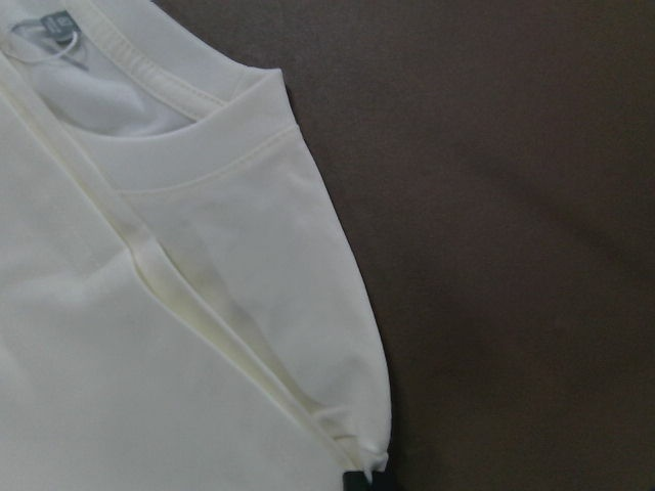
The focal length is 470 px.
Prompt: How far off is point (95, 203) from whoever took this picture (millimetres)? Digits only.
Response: 184

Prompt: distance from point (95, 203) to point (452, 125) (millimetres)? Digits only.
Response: 138

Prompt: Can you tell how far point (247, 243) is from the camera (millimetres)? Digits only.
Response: 172

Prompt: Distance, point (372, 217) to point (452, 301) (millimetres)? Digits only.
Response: 40

